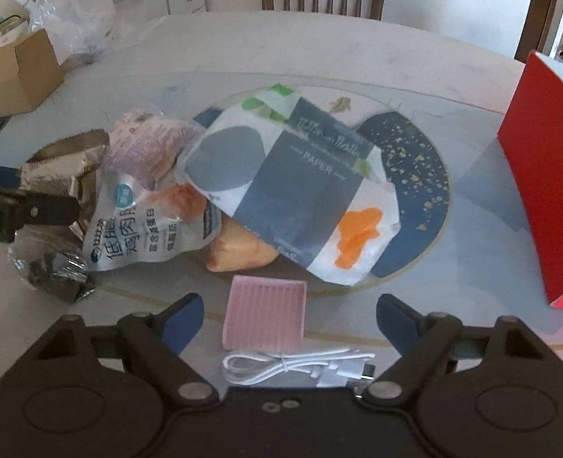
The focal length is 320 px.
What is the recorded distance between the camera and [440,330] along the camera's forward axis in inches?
3.11

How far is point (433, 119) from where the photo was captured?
0.296 meters

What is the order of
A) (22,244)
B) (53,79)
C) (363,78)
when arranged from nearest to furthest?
(22,244), (363,78), (53,79)

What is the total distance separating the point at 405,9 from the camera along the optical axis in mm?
942

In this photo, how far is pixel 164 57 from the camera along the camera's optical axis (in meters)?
0.413

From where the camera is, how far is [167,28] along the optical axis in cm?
50.8

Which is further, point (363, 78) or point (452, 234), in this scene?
point (363, 78)

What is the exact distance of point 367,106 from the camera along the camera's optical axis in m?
0.308

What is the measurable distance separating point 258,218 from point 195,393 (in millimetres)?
104

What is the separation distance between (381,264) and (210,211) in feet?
0.359

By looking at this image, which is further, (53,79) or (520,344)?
(53,79)

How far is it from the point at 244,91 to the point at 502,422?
353 mm

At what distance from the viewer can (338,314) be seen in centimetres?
17.7

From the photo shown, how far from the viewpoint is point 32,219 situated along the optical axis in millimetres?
136

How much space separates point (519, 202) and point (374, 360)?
19.7 centimetres

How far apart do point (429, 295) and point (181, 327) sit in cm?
14.7

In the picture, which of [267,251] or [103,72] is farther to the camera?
[103,72]

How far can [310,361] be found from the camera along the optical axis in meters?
0.145

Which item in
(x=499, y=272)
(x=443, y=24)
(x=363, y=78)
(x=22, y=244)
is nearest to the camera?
(x=22, y=244)

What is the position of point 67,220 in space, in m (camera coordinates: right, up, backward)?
(-0.133, 0.005, -0.168)

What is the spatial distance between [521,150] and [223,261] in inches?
10.84

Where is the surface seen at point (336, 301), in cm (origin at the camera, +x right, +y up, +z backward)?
(3.2, -4.2, -18.2)

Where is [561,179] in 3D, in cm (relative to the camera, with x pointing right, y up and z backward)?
(20.6, 3.5, -16.8)
